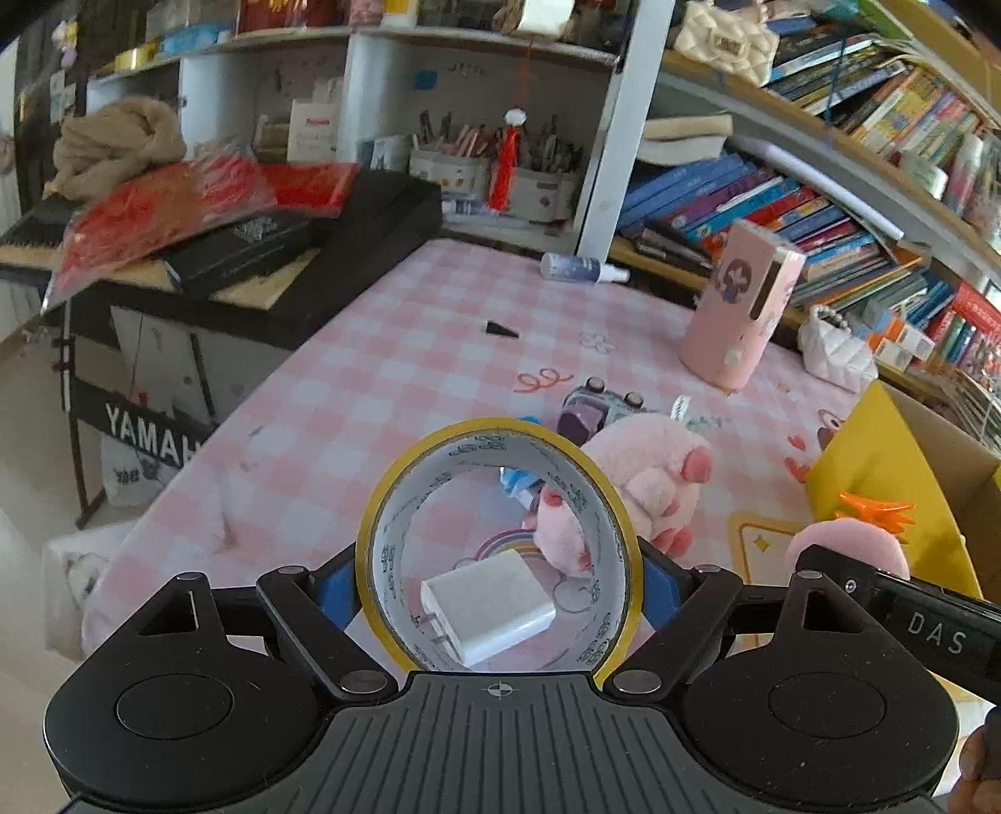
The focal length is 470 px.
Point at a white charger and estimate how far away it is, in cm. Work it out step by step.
Position in the image: (488, 605)
Edges: (434, 630), (540, 583)
Span in the image = sqrt((540 - 434)^2 + (630 - 583)^2) = 116 px
True span: about 5.5 cm
Distance from the camera = focal length * true span / span in the image = 470 * 5.5 / 116 = 22.3 cm
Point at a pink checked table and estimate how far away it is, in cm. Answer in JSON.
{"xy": [376, 375], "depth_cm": 35.5}
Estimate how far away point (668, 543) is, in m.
0.252
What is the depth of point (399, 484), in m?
0.125
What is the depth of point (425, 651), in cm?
11.6
